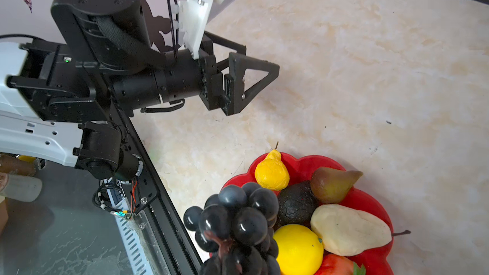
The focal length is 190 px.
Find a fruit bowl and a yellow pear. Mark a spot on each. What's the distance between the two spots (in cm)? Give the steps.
Fruit bowl: pixel (383, 260), depth ≈ 24.6 cm
Yellow pear: pixel (271, 173), depth ≈ 30.4 cm
Gap across the image ≈ 16.3 cm
Depth gap = 30.4 − 24.6 = 5.8 cm
Straight-line distance = √(gap across the image² + depth gap²) = √(16.3² + 5.8²) = 17.3 cm
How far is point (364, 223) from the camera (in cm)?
24.8
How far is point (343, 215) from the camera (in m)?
0.260
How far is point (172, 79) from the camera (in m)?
0.239
